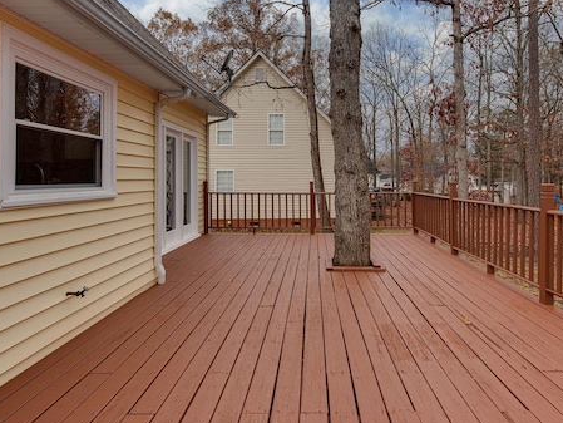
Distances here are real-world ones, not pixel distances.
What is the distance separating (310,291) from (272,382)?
1.75 metres

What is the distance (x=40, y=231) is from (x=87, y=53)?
4.50 feet

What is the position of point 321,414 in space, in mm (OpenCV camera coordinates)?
(188, 913, 1816)

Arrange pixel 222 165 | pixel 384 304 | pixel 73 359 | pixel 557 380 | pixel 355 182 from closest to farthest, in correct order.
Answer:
1. pixel 557 380
2. pixel 73 359
3. pixel 384 304
4. pixel 355 182
5. pixel 222 165

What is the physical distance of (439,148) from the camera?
805 inches

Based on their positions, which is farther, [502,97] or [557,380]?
[502,97]

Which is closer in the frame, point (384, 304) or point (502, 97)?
point (384, 304)

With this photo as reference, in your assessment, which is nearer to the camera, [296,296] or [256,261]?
[296,296]

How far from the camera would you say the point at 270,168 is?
12.9 metres

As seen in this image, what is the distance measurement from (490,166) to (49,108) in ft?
66.5

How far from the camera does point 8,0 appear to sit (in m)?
2.12

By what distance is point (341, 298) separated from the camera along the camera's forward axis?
3616 millimetres

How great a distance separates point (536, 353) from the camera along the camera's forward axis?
2362 mm

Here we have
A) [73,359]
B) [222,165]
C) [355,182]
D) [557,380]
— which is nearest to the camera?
[557,380]

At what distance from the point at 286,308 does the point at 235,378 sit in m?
1.22

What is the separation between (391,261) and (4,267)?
13.4 feet

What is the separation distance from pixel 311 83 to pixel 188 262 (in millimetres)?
6307

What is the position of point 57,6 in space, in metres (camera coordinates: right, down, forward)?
(-1.23, -1.13, 2.18)

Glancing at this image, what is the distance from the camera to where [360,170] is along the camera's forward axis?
4.57 metres

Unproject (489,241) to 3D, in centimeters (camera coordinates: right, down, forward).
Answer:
(229, 33, 417)

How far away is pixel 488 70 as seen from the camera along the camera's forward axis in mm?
13379

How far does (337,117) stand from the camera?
15.0ft

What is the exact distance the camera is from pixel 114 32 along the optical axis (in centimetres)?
261
